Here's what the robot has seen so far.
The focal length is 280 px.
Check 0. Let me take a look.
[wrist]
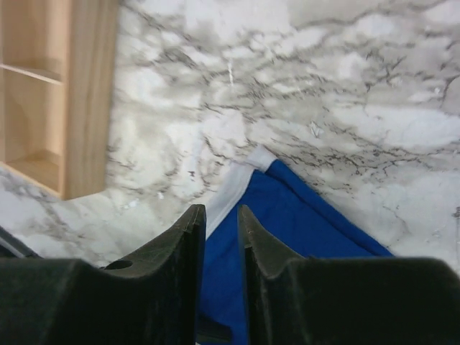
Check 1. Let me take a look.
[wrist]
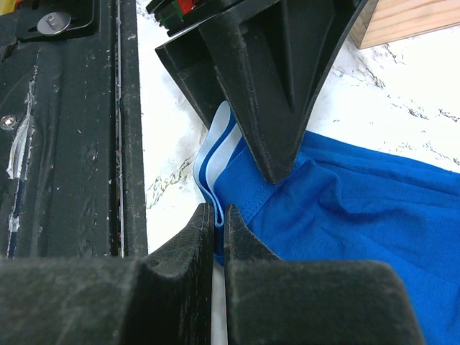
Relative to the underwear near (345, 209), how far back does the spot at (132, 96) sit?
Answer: ~6.8 cm
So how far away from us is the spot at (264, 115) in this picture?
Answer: ~12.1 cm
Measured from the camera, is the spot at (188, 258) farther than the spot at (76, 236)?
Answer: no
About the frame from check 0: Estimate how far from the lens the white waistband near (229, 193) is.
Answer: ~23.8 cm
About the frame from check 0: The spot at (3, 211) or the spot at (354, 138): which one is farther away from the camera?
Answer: the spot at (3, 211)
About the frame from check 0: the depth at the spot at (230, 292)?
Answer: ~24.5 cm
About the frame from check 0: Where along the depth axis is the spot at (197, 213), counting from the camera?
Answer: ~12.8 cm
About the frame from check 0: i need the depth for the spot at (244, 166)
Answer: ~22.9 cm
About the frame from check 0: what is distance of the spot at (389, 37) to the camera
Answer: ~16.8 cm
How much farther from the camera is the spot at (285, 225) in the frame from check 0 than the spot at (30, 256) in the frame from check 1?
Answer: 4.7 cm
